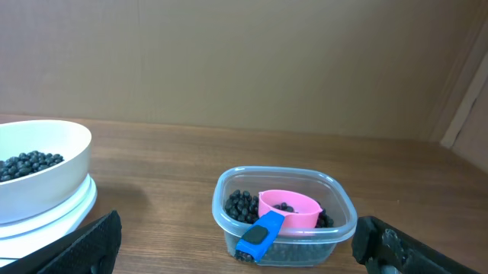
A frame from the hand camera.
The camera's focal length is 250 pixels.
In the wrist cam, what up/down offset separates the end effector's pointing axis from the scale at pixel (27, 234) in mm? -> Down by 141mm
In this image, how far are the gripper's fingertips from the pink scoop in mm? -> Approximately 189mm
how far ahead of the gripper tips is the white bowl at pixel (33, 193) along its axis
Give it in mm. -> Approximately 134mm
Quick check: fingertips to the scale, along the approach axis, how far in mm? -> Approximately 128mm
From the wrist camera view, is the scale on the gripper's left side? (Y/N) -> Y
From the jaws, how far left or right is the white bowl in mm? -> Left by 218mm
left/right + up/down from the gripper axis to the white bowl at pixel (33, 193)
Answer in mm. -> Left by 218mm and down by 89mm
